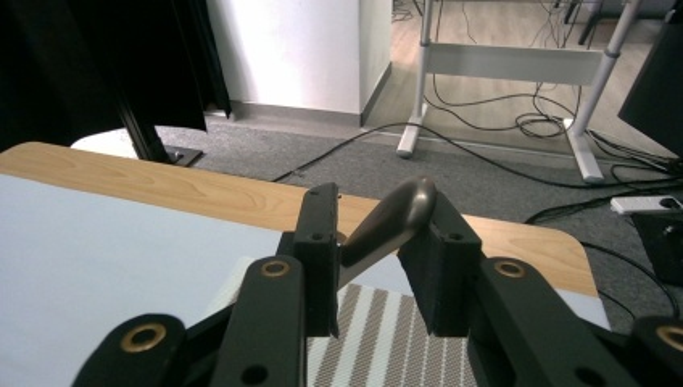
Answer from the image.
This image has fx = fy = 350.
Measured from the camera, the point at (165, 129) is 192.5cm away.
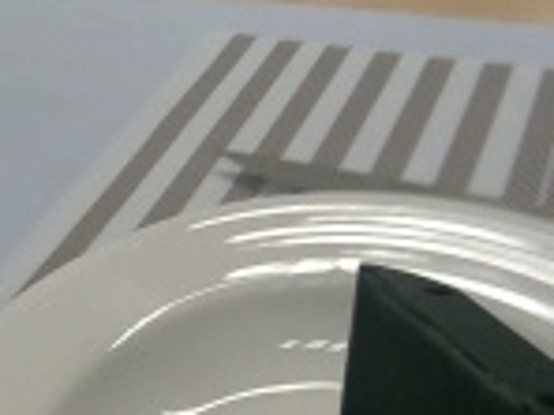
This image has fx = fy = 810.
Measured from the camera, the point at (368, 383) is 9.6cm away.
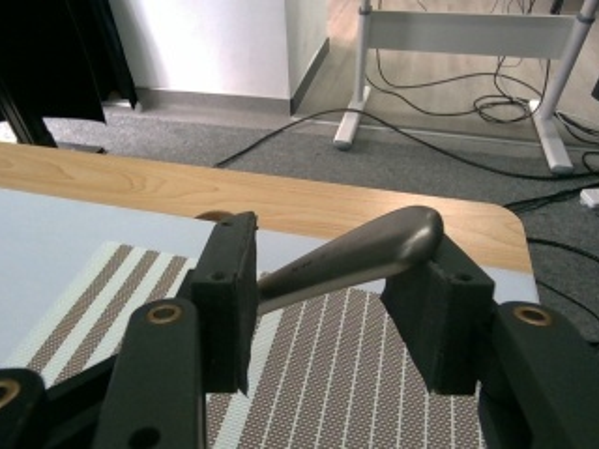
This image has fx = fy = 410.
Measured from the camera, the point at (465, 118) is 173.4cm away.
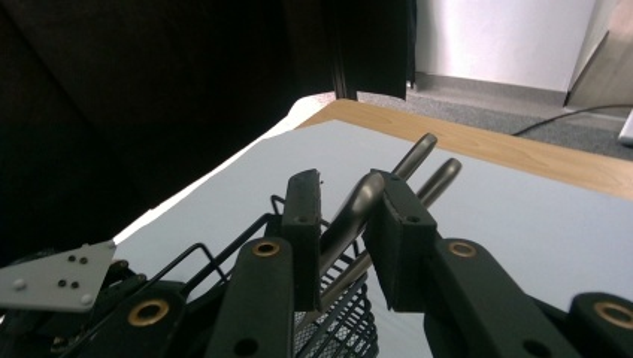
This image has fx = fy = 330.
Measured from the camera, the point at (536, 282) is 27.3cm away.
